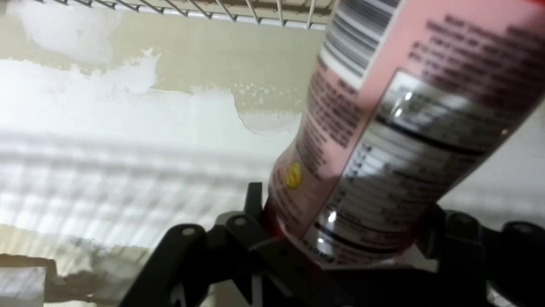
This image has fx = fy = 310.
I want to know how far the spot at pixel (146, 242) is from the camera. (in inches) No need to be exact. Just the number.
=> 16
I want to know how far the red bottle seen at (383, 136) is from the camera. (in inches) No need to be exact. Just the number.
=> 4
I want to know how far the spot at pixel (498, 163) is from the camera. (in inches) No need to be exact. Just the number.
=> 14
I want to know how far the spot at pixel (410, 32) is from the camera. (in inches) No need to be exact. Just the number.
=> 3
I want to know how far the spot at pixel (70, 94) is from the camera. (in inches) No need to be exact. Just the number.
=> 15
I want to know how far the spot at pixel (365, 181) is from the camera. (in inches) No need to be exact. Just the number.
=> 4
